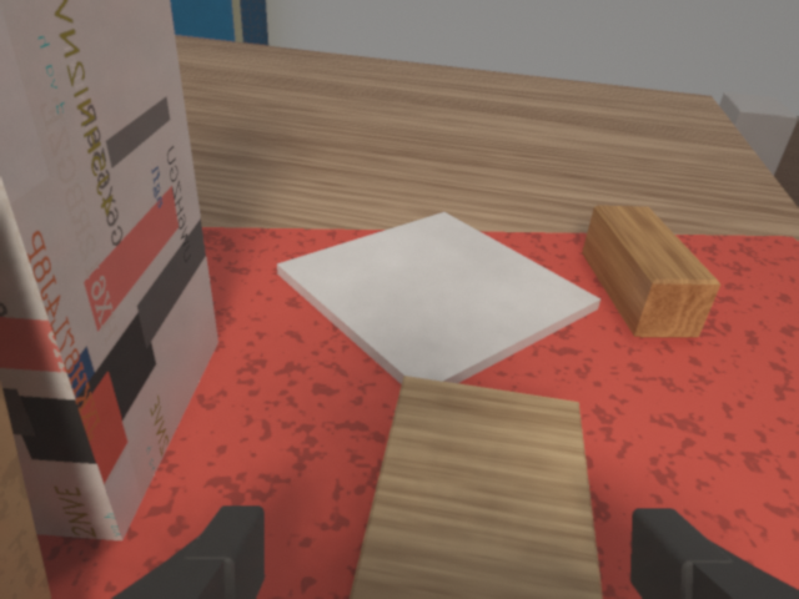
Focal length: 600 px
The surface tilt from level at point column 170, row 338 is 90°.
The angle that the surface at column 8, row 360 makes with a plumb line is 0°.
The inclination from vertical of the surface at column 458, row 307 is 90°.
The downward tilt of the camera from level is 34°.
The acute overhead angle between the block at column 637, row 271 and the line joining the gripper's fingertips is 86°.
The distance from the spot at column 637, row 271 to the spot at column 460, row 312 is 3 inches.
